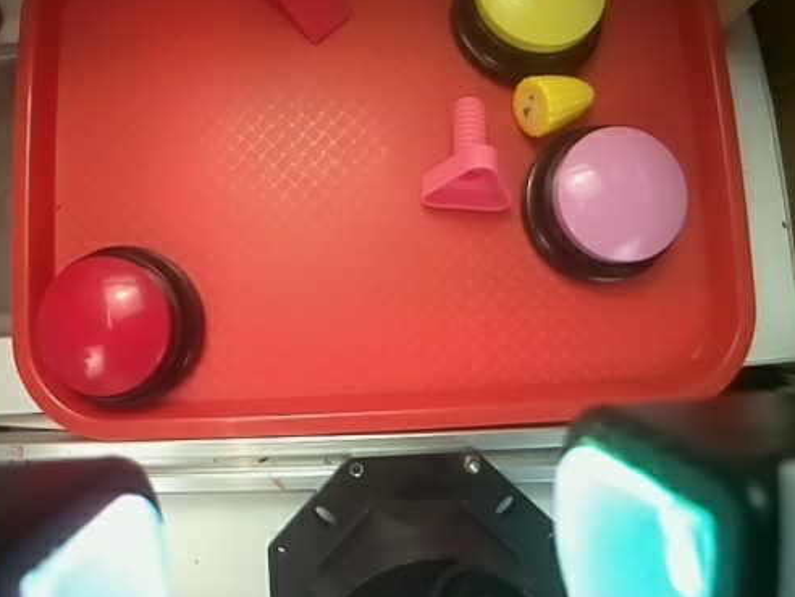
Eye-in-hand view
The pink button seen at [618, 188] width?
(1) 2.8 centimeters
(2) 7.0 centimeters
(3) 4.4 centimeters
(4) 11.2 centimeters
2
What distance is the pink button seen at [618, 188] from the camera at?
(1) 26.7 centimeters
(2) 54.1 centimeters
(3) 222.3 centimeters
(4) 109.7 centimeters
1
